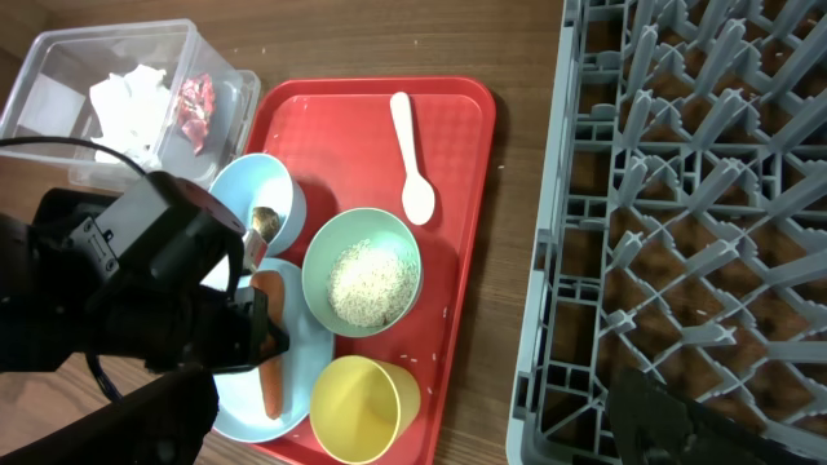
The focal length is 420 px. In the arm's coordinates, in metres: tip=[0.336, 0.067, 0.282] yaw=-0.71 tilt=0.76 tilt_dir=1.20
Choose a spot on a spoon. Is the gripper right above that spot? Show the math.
Spoon: pixel (418, 191)
Where the gripper would land: (513, 361)
Gap right in the image ≈ -0.083 m
Gap up in the image ≈ 0.163 m
Image right, in the arm's axes = (cos(yaw), sin(yaw)) = (cos(-0.71), sin(-0.71)) = (0.758, -0.652)
Image up, in the arm's axes = (-sin(yaw), cos(yaw)) = (0.652, 0.758)
Move = gap right × image right + gap up × image up = -0.083 × (0.758, -0.652) + 0.163 × (0.652, 0.758) = (0.043, 0.178) m
Target = tip + move = (0.336, 0.067) + (0.043, 0.178) = (0.379, 0.245) m
Distance to move = √(0.043² + 0.178²) = 0.183 m
Lined up (within 0.02 m)? 0.183 ≥ 0.02, so no
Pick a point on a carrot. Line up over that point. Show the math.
Carrot: pixel (272, 382)
Where the gripper would land: (513, 361)
Gap right in the image ≈ -0.223 m
Gap up in the image ≈ -0.021 m
Image right, in the arm's axes = (cos(yaw), sin(yaw)) = (cos(-0.71), sin(-0.71)) = (0.758, -0.652)
Image up, in the arm's axes = (-sin(yaw), cos(yaw)) = (0.652, 0.758)
Move = gap right × image right + gap up × image up = -0.223 × (0.758, -0.652) + (-0.021) × (0.652, 0.758) = (-0.183, 0.129) m
Target = tip + move = (0.336, 0.067) + (-0.183, 0.129) = (0.153, 0.196) m
Distance to move = √((-0.183)² + 0.129²) = 0.224 m
Already lined up (within 0.02 m)? 0.224 ≥ 0.02, so no
